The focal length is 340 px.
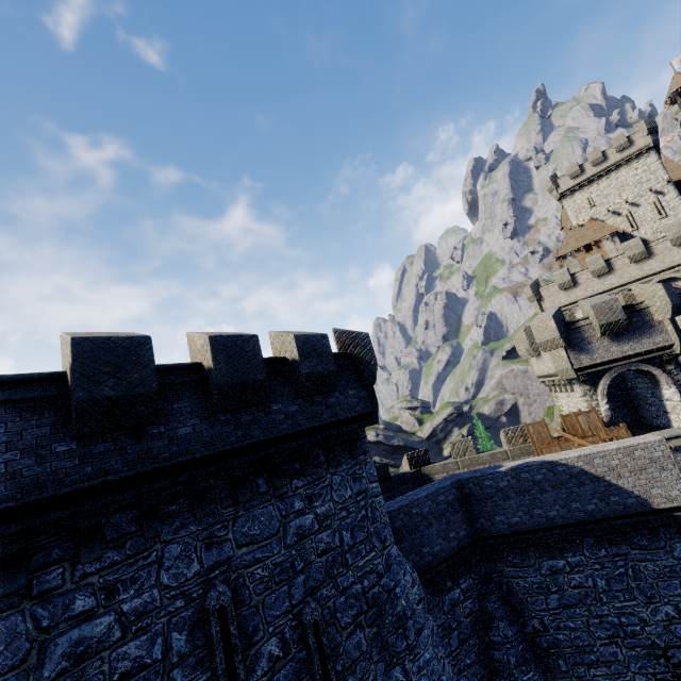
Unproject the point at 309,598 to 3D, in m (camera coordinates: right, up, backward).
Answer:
(-0.79, -6.47, -8.54)

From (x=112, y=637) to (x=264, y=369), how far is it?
18.5ft

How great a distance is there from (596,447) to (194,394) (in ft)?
53.7

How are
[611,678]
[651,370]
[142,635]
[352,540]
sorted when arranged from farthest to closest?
[651,370], [611,678], [352,540], [142,635]

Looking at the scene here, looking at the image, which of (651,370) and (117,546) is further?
(651,370)

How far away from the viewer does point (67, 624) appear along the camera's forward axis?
18.7 feet

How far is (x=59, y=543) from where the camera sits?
5.94m

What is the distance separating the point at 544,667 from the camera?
46.5 feet

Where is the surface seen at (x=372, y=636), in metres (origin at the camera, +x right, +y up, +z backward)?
(0.90, -8.18, -9.40)

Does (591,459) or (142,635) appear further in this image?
(591,459)

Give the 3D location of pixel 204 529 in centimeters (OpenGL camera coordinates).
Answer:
(-299, -417, -752)

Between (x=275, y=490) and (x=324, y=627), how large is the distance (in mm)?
3497

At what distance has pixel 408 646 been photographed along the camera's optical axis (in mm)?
9711

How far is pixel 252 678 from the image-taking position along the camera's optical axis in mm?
7191

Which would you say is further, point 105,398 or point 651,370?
point 651,370

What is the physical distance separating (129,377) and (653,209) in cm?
5500

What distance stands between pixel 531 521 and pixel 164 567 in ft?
47.5

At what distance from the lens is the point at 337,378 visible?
11086mm

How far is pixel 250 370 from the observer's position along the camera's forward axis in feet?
27.7

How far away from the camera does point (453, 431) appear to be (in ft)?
241

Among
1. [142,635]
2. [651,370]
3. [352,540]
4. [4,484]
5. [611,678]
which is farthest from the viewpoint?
[651,370]

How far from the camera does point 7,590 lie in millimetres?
5262

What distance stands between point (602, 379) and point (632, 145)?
39.7 metres
